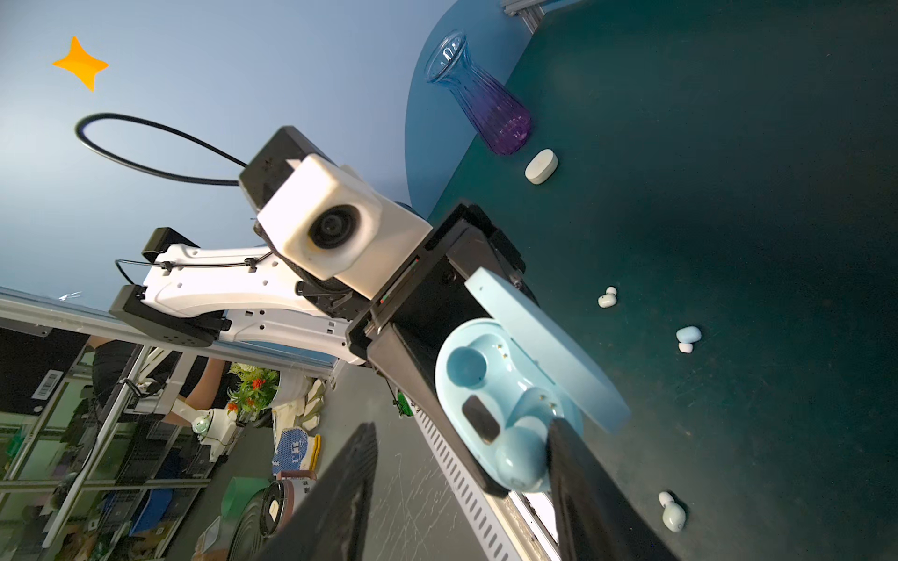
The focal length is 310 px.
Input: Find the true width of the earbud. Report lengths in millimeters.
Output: 15 mm.
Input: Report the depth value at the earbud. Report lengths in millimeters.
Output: 91 mm.
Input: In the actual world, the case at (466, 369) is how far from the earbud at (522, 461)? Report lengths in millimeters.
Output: 33 mm.
